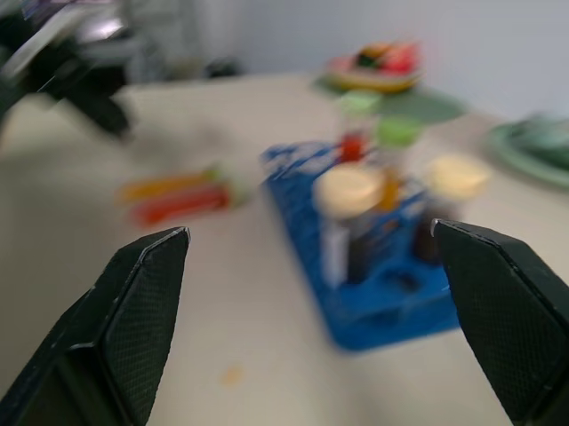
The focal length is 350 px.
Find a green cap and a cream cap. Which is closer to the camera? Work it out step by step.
Green cap: pixel (397, 132), depth ≈ 26.0 cm
Cream cap: pixel (348, 190), depth ≈ 19.2 cm
Compare the depths: 19.2 < 26.0
Answer: cream cap
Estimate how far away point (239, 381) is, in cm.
22.2
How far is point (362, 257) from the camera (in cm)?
22.1
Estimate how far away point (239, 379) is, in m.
0.223
